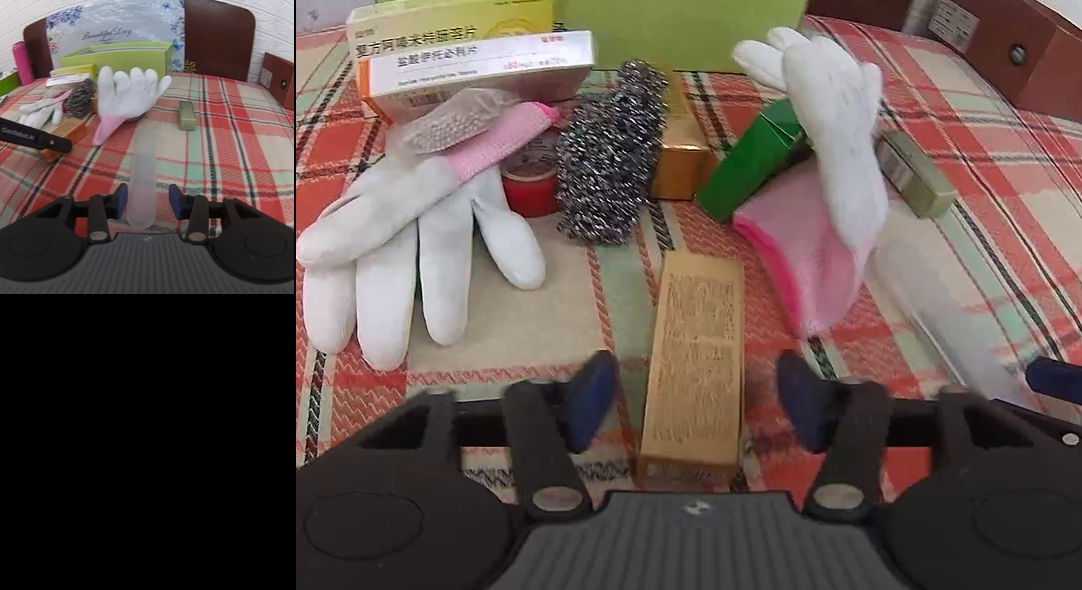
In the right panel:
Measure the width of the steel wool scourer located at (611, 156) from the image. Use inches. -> About 1.7 in.
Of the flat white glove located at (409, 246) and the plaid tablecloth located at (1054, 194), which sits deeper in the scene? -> The plaid tablecloth.
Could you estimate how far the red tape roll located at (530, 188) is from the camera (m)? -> About 0.202 m.
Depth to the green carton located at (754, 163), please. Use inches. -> About 7.9 in.
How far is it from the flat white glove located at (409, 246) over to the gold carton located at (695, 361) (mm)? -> About 116 mm.
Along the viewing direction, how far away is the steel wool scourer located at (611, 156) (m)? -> About 0.186 m.
